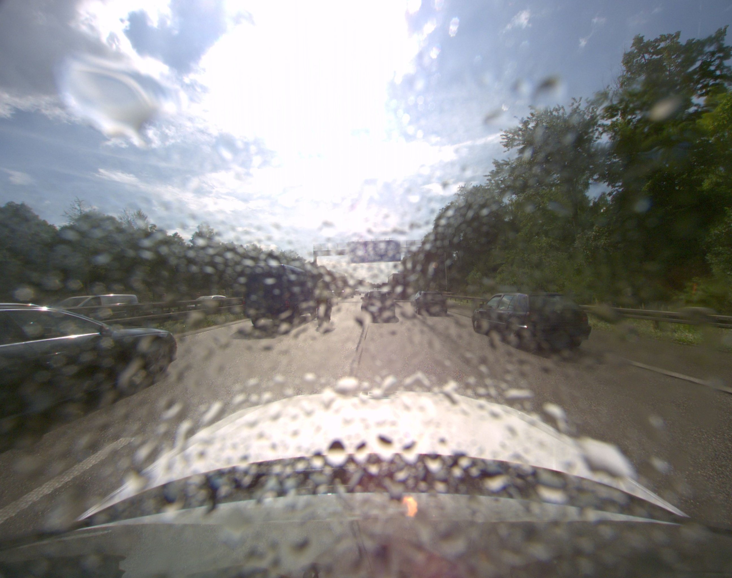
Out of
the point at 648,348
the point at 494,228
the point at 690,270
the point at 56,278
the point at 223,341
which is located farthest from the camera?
the point at 56,278

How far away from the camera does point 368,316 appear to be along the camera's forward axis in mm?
13704

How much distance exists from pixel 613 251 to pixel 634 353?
47.0 feet

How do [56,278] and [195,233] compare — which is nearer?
[56,278]

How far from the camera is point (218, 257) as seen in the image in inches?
2667

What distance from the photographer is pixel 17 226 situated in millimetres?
45998

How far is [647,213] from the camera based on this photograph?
631 inches

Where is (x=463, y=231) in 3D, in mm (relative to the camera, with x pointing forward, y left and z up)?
(44323, -14882, 8956)

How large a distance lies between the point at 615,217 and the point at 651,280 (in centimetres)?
372

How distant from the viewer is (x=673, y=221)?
538 inches

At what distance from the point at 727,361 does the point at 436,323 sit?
7.70 meters

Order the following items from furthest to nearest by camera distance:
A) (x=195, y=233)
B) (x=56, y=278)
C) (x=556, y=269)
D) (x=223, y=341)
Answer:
1. (x=195, y=233)
2. (x=56, y=278)
3. (x=556, y=269)
4. (x=223, y=341)

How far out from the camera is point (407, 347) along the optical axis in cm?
703

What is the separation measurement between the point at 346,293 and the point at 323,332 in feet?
134

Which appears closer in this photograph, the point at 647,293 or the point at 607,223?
the point at 647,293

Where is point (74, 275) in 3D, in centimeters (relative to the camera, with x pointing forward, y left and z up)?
(5104, 5528, 226)

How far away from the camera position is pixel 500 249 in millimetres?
33734

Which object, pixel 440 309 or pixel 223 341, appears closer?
pixel 223 341

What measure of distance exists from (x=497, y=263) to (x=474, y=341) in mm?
26701

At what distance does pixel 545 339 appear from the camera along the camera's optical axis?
6.51 metres

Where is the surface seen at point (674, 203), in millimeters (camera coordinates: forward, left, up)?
(12945, -14352, 3912)

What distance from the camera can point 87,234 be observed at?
44.1 m

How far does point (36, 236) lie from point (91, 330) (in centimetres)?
7265
